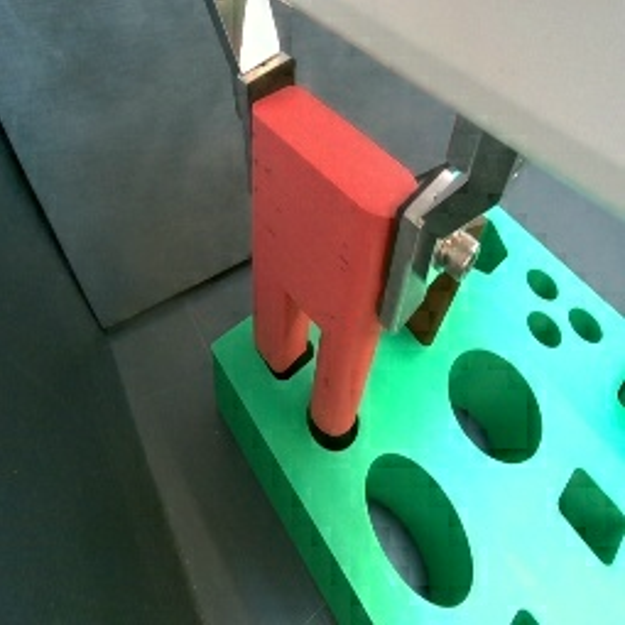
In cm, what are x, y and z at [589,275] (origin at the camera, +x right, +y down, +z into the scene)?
(25.4, -2.5, 35.4)

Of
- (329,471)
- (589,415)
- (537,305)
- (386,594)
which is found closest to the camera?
(386,594)

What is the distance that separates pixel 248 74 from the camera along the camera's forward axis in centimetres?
13.4

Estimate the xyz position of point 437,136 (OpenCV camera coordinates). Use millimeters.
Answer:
(126, -133, 388)

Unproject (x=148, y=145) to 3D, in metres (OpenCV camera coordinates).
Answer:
(-0.110, -0.084, 0.254)

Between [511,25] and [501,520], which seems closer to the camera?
[511,25]

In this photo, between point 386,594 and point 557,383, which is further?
point 557,383

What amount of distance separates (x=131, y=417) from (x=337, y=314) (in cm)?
15.4

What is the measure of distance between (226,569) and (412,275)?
0.155m

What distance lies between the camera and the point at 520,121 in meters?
0.065

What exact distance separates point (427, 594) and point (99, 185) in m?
0.267

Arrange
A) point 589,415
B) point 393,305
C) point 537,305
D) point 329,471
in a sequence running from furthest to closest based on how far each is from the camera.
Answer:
point 537,305 → point 589,415 → point 329,471 → point 393,305

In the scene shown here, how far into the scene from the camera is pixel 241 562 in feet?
0.657

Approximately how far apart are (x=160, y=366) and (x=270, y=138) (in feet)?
0.534

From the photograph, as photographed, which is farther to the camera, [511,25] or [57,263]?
[57,263]

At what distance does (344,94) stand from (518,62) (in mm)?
288

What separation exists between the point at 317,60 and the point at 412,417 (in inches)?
9.05

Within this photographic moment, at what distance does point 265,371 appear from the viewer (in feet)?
0.661

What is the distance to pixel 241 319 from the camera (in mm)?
276

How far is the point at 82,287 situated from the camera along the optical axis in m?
0.241

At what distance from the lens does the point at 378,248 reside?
0.382ft

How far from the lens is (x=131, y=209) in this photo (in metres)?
0.252

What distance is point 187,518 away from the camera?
8.15 inches
